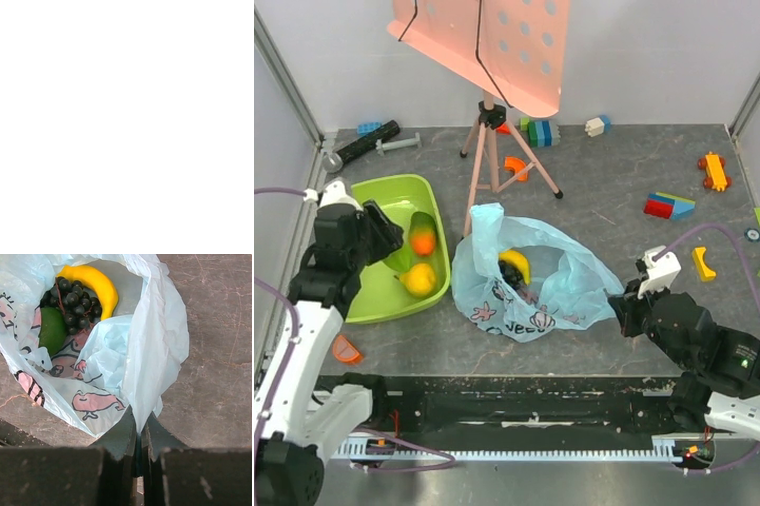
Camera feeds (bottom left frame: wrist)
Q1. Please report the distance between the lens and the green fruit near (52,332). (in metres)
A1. 0.338m or so.

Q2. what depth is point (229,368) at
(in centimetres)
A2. I'd estimate 31.1cm.

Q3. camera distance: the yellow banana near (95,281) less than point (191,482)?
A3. no

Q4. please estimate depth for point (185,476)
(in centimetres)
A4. About 3.0cm from the camera.

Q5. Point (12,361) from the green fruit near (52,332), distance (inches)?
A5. roughly 5.2in

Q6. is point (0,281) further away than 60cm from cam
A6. no

